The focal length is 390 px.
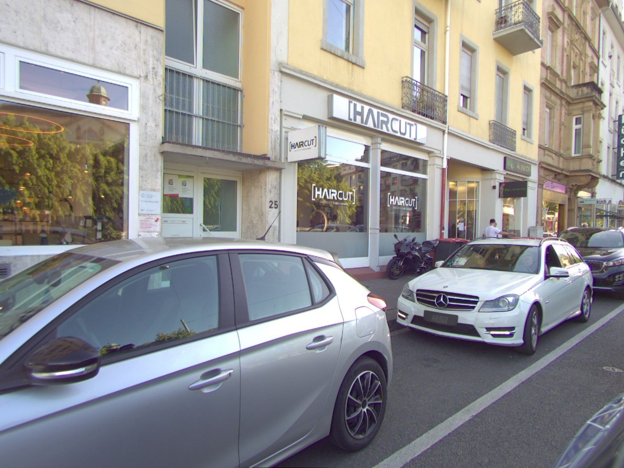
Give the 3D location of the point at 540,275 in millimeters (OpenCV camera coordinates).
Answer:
(3113, 538, 5513)

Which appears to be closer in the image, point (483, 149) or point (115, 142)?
point (115, 142)

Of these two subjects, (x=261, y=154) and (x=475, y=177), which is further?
(x=475, y=177)

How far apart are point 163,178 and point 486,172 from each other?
43.3 feet

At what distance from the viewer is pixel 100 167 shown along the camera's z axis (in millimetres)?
7540

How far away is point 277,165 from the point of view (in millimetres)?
7779

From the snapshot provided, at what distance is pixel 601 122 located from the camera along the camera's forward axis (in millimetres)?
26521

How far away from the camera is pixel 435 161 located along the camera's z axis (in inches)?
483

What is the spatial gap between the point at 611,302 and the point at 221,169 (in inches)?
344

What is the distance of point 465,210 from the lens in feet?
58.5

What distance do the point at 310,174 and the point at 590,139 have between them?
16124 millimetres

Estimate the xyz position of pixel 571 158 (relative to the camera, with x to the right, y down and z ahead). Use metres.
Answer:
(14.13, -3.96, 22.04)

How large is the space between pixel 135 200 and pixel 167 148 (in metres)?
0.92

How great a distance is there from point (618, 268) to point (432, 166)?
528 centimetres

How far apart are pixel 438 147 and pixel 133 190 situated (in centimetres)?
945

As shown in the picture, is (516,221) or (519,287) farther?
(516,221)

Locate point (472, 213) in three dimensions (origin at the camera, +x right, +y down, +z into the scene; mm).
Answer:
(6995, -865, 17445)

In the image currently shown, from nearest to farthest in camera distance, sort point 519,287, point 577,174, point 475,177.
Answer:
1. point 519,287
2. point 475,177
3. point 577,174

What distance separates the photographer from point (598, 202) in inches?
1055

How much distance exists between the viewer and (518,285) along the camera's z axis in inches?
202

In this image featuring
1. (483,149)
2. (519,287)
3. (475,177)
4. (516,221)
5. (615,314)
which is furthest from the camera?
(516,221)

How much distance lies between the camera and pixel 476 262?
7.24 metres

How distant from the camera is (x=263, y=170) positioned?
7732 mm
